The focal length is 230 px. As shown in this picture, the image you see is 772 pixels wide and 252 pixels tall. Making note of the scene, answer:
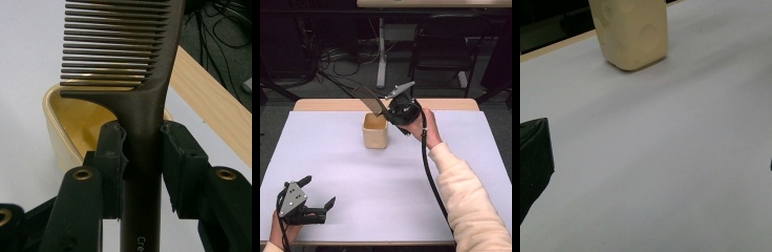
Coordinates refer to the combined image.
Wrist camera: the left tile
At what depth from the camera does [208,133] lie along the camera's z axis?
30.5 centimetres

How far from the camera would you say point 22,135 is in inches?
10.31

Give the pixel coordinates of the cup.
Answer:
(73,123)

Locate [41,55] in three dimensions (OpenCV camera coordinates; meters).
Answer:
(-0.121, -0.101, 0.323)

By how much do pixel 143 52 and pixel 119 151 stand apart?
4.6cm

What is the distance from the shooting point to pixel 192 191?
76mm

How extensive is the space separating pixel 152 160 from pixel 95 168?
0.032m

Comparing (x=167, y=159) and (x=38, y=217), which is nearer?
(x=38, y=217)

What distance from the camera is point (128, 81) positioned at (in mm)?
99

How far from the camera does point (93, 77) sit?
0.325ft

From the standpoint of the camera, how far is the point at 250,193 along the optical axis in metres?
0.062

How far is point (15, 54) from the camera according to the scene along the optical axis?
31.7 centimetres

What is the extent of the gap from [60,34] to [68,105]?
20.5 centimetres

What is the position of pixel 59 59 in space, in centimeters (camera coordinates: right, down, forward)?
(-9.6, -9.6, 32.5)

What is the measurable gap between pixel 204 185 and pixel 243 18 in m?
1.892

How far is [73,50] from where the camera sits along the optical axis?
0.097 meters

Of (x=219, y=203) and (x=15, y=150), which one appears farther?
(x=15, y=150)

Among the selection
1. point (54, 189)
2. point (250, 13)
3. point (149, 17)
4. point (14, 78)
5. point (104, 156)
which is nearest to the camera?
point (104, 156)
